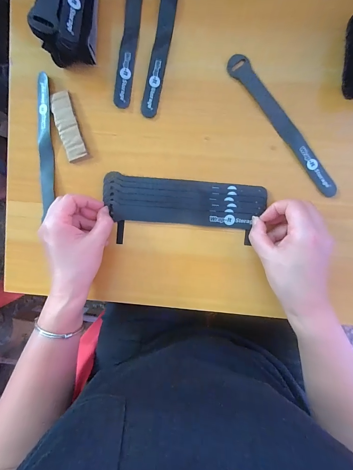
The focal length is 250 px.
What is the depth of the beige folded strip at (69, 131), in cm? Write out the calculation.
Endpoints: (56, 92), (79, 160)
Real size ~ 9.2 cm
Apparent size = sqrt((79 - 56)**2 + (160 - 92)**2) = 72 px
Depth = focal length * real size / apparent size = 250 * 9.2 / 72 = 31.9 cm
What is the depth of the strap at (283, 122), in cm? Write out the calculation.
Endpoints: (230, 57), (336, 194)
Real size ~ 20.9 cm
Apparent size = sqrt((336 - 230)**2 + (194 - 57)**2) = 173 px
Depth = focal length * real size / apparent size = 250 * 20.9 / 173 = 30.2 cm
